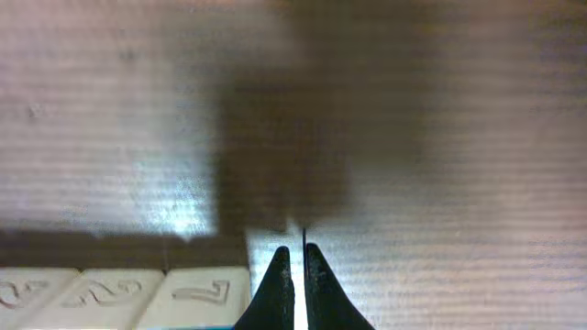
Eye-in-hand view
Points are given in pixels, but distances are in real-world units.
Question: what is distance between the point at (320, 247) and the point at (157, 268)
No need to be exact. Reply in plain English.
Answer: Straight-line distance, the point at (320, 247) to the point at (157, 268): 6 cm.

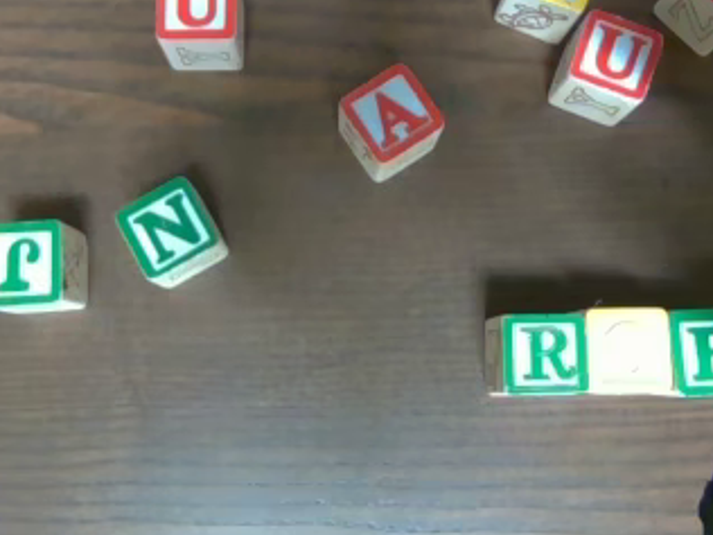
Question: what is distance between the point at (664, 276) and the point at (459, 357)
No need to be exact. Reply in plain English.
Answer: Straight-line distance, the point at (664, 276) to the point at (459, 357): 9 cm.

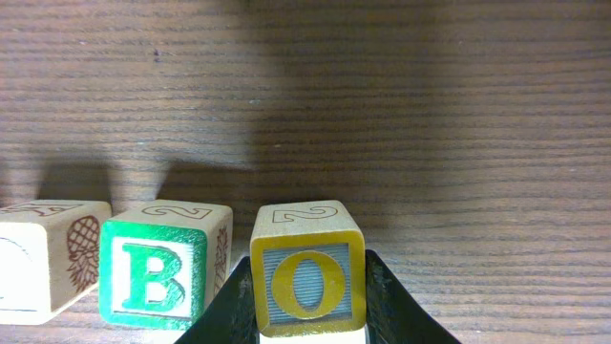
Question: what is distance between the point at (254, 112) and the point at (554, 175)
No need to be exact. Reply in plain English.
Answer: Straight-line distance, the point at (254, 112) to the point at (554, 175): 11 cm.

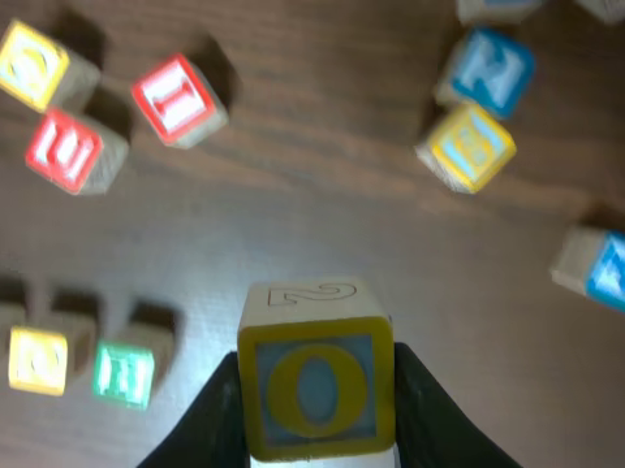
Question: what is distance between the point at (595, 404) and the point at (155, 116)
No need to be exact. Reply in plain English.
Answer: Straight-line distance, the point at (595, 404) to the point at (155, 116): 29 cm.

